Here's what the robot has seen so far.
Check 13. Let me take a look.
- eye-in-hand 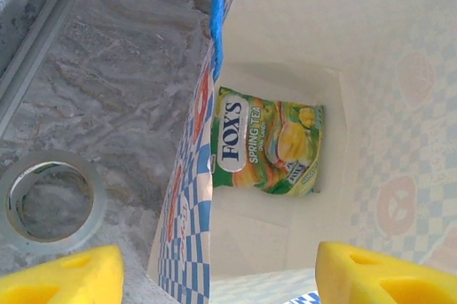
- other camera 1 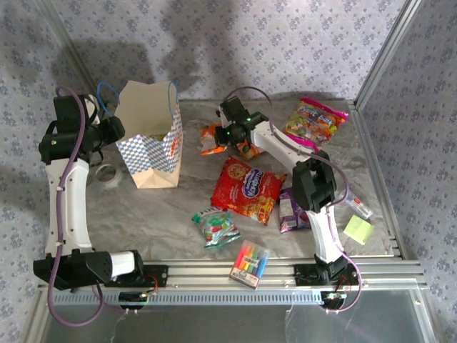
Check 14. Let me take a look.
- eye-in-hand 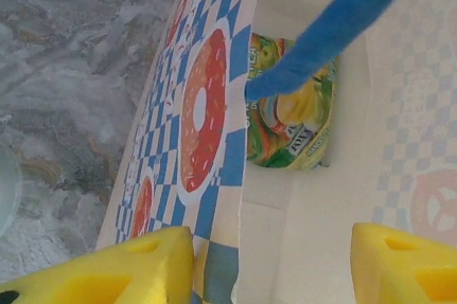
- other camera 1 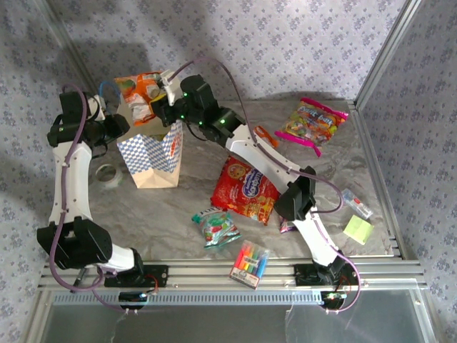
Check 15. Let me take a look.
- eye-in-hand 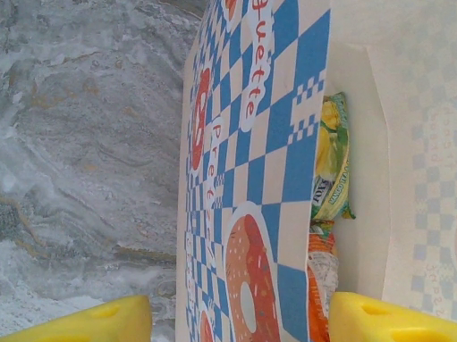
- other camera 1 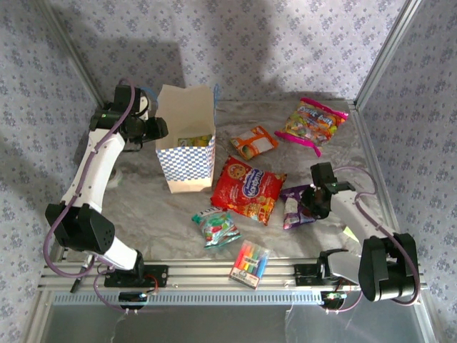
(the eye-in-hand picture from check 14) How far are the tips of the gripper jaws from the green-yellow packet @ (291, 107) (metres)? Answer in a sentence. The green-yellow packet @ (291, 107) sits 0.278m from the gripper's fingertips.
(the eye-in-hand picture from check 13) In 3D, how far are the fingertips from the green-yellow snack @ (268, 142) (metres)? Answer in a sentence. The Euclidean distance from the gripper fingertips to the green-yellow snack @ (268, 142) is 0.336m.
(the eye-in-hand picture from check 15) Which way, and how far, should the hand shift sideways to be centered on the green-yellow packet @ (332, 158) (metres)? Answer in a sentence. Relative to the jaws, the side-to-side position of the green-yellow packet @ (332, 158) is 0.089m to the right.
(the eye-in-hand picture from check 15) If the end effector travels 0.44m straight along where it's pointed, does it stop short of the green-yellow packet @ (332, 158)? No.
